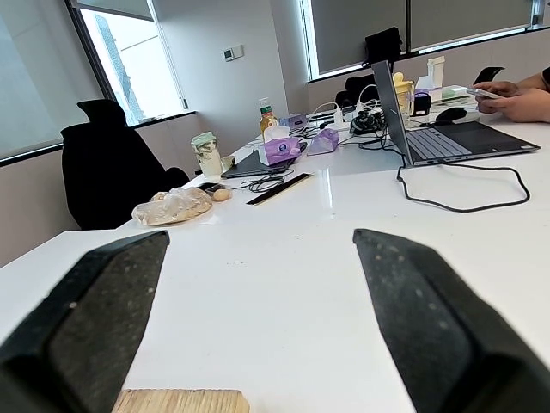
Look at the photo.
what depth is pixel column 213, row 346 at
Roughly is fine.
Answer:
approximately 263 mm
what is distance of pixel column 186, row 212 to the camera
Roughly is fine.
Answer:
approximately 594 mm
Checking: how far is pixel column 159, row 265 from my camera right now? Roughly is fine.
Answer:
approximately 91 mm
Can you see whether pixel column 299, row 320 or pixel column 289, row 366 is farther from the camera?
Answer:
pixel column 299, row 320
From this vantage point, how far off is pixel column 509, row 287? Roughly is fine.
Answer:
approximately 240 mm
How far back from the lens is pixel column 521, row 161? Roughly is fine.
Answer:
approximately 445 mm
